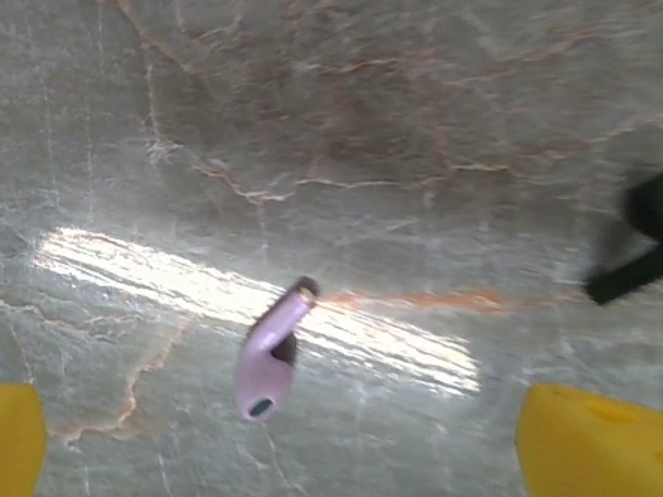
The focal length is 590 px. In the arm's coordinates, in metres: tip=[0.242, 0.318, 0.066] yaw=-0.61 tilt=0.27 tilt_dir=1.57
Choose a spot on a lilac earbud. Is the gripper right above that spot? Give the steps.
Lilac earbud: pixel (267, 358)
Spot straight below the gripper: (311, 289)
Offset right in the picture: about -0.009 m
Offset up in the picture: about -0.016 m
Picture right, in the arm's axes = (cos(yaw), sin(yaw)) = (cos(-0.61), sin(-0.61)) = (0.820, -0.573)
Picture up, in the arm's axes = (-sin(yaw), cos(yaw)) = (0.573, 0.820)
Move = offset right * picture right + offset up * picture up = -0.009 * (0.820, -0.573) + (-0.016) * (0.573, 0.820) = (-0.017, -0.008) m
Target = tip + move = (0.242, 0.318) + (-0.017, -0.008) = (0.225, 0.310) m
Length of the move = sqrt((-0.017)^2 + (-0.008)^2) = 0.019 m
Lined up (within 0.02 m)? 0.019 < 0.02, so yes
